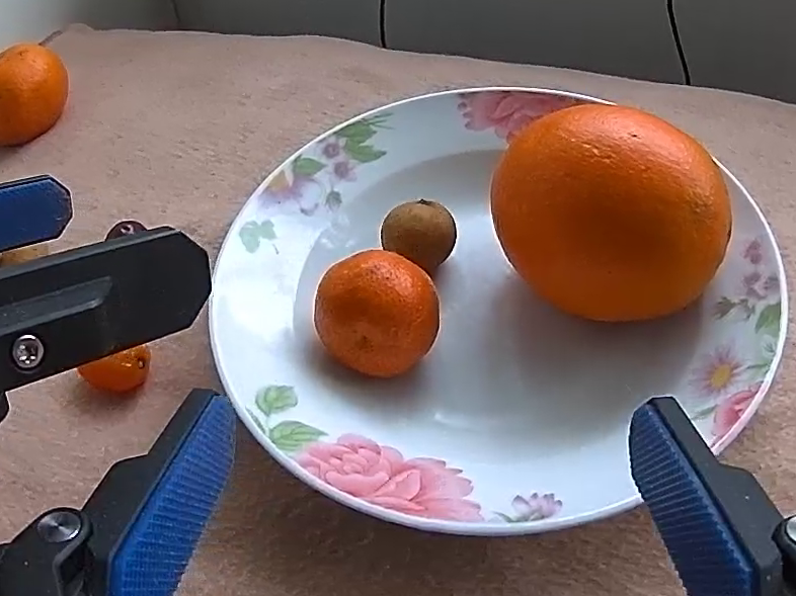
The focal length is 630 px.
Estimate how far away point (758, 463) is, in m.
0.16
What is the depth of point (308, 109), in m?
0.31
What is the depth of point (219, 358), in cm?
16.7
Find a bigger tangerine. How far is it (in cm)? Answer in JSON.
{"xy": [14, 93], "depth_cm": 30.9}
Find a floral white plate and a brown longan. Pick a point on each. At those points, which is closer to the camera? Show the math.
Floral white plate: pixel (525, 409), depth: about 17.7 cm
Brown longan: pixel (417, 231), depth: about 21.1 cm
Compare the depths: 17.7 < 21.1
Answer: floral white plate
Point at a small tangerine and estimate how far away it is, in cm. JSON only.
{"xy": [374, 313], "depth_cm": 17.3}
